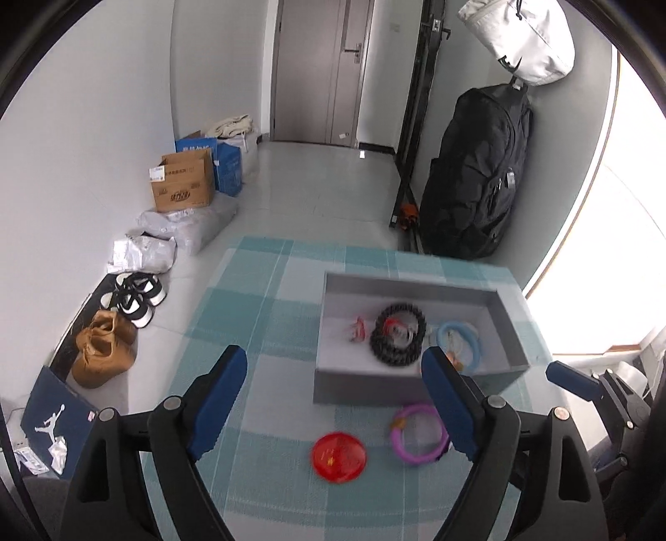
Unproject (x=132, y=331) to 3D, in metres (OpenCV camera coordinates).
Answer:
(-0.629, 0.150, 0.620)

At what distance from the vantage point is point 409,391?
17.2 cm

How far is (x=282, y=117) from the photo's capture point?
2070 millimetres

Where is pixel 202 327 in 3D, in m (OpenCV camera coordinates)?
(-0.131, 0.043, 0.234)

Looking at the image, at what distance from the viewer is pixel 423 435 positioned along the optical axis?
180 millimetres

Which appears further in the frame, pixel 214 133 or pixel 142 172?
pixel 214 133

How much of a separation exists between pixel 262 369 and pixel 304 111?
2.489 metres

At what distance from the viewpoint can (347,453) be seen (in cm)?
16.2

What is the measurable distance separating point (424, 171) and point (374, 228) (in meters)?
0.404

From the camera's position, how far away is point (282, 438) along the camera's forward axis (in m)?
0.171

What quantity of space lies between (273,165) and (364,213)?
0.898 metres

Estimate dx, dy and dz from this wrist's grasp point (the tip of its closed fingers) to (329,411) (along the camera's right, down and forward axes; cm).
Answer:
(-0.2, 6.9, 6.2)

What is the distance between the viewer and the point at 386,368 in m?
0.226

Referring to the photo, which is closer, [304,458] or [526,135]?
[304,458]

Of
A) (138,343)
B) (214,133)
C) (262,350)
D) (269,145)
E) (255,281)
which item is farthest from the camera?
(269,145)

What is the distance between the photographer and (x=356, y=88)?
5.944 ft

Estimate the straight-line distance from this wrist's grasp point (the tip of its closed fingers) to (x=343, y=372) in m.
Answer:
0.033

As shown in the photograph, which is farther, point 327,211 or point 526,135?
point 327,211

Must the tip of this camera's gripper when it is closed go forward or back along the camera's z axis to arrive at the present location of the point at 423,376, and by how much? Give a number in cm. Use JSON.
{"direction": "back", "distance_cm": 2.5}

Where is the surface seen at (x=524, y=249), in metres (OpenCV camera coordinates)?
(0.402, -0.073, 0.423)

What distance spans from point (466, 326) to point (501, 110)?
424 millimetres

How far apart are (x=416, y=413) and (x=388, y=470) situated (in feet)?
0.188

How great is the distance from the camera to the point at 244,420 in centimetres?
17.7

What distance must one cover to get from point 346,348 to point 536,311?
20.09 inches

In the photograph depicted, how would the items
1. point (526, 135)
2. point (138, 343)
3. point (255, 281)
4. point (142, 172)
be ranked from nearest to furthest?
point (255, 281)
point (526, 135)
point (138, 343)
point (142, 172)

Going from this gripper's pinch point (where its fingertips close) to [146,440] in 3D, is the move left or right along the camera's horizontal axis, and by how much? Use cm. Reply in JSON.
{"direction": "left", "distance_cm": 5.6}

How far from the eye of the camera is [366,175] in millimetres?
1717
